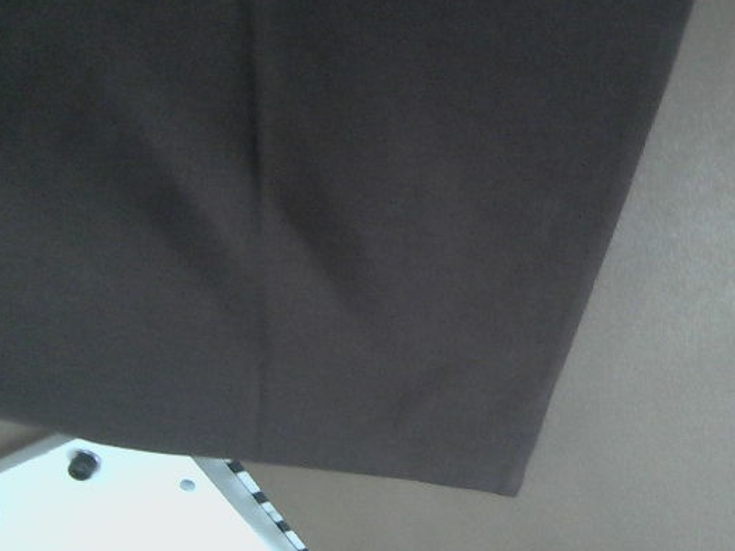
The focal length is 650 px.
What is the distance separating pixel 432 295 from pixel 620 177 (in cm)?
7.4

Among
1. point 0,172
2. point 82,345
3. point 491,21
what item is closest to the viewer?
point 491,21

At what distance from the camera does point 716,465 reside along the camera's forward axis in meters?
0.266

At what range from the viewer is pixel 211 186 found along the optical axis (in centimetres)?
21.0

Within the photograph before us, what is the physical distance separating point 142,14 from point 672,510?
280 millimetres

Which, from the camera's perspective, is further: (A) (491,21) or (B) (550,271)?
(B) (550,271)

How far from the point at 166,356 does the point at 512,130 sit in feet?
0.480

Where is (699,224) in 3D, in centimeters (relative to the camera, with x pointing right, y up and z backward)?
(11.5, 1.8, -22.0)

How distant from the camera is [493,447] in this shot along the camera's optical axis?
0.257 metres

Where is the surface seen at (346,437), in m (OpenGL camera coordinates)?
(-0.008, -0.064, -0.258)

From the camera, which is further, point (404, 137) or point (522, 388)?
point (522, 388)

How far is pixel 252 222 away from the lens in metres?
0.215

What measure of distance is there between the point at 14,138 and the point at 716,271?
239 millimetres

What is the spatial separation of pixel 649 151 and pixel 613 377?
0.091m

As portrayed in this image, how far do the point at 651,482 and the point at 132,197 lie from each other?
0.235m

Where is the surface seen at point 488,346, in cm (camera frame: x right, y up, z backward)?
(4.4, -2.6, -23.7)

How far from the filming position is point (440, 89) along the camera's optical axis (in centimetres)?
19.4

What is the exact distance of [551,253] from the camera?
0.717 feet

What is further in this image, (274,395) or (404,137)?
(274,395)

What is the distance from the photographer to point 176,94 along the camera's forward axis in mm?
198

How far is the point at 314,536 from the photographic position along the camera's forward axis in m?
0.299

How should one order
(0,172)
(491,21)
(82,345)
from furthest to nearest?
(82,345) → (0,172) → (491,21)

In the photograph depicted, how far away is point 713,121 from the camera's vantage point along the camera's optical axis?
20.5 cm
